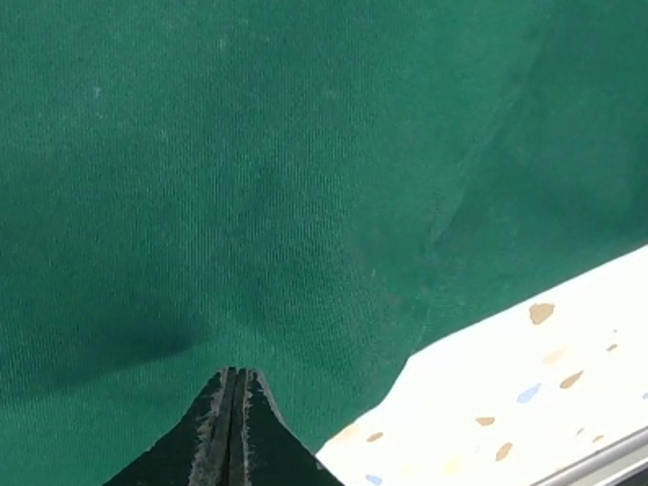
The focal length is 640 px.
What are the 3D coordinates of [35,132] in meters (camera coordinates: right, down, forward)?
(-0.065, -0.025, 0.139)

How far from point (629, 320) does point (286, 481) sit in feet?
1.149

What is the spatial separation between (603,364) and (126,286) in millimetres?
320

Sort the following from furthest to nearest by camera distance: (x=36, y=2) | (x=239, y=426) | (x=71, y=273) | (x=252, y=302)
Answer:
(x=252, y=302) → (x=71, y=273) → (x=36, y=2) → (x=239, y=426)

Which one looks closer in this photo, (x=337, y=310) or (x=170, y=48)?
(x=170, y=48)

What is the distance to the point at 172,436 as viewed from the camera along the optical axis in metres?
0.098

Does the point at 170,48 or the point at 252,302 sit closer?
the point at 170,48

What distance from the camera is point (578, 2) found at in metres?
0.214

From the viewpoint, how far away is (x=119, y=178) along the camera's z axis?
5.99 inches

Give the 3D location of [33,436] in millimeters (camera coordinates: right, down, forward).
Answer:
(-80, 53, 167)

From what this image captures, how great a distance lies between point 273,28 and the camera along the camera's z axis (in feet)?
0.516

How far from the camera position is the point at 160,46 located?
0.480ft

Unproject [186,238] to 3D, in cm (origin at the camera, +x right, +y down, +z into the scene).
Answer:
(-3.6, -0.1, 16.6)

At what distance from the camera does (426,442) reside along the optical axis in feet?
1.121

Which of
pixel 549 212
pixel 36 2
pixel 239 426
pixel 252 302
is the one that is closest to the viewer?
pixel 239 426

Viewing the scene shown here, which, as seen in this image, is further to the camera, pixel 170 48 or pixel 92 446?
pixel 92 446

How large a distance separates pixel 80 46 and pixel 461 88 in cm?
11.0

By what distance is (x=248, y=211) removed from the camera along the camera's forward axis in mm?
171

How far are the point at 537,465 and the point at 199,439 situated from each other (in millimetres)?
364

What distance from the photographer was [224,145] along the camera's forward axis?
0.534ft

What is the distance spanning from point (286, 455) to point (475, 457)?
308 millimetres

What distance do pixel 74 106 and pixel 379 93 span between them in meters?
0.080

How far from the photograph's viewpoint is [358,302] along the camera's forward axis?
19.4 cm
